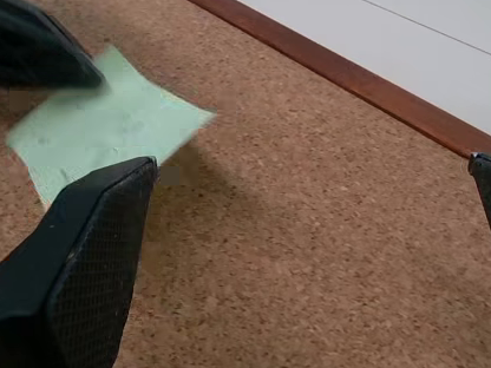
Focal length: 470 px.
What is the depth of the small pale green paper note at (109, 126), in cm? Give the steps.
True size ≈ 5.3 cm
Opposite edges: (36, 188), (158, 86)
Size in the image = sqrt((158 - 36)^2 + (188 - 86)^2) = 159 px
Depth = focal length * true size / size in the image = 470 * 5.3 / 159 = 15.7 cm
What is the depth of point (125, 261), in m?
0.081
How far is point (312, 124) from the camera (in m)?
0.186
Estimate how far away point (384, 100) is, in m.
0.199
